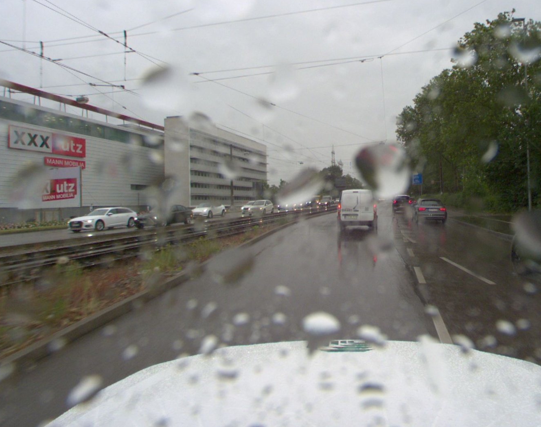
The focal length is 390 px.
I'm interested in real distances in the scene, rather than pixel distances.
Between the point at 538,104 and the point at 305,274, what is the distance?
1800 centimetres

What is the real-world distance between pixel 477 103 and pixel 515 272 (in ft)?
65.0

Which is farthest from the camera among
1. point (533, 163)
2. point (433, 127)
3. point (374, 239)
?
point (433, 127)

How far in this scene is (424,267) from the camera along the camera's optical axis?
26.3 ft

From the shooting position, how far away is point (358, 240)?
16.0 meters

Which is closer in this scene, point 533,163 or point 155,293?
point 155,293

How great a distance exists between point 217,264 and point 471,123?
2427cm

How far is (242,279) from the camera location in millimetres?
7375

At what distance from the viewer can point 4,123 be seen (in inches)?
3351

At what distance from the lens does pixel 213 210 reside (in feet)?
133

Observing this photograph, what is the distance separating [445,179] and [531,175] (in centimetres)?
5066

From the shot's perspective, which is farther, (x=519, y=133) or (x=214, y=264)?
(x=519, y=133)

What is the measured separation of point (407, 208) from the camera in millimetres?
32106

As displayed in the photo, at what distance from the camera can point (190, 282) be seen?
24.5 ft

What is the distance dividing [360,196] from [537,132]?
1183cm

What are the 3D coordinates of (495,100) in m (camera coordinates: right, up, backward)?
(14.24, 7.04, -22.57)

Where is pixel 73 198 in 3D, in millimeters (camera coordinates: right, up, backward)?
(-20119, 1691, -45668)

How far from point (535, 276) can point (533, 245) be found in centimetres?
55

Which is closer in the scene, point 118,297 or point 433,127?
point 118,297

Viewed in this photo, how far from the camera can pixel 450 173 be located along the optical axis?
56554mm

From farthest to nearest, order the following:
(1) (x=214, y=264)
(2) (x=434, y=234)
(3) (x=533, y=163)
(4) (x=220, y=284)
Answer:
(3) (x=533, y=163) → (2) (x=434, y=234) → (1) (x=214, y=264) → (4) (x=220, y=284)

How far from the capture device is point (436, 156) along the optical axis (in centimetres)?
5577

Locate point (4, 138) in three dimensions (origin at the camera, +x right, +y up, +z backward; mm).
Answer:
(-49942, 14754, -85149)
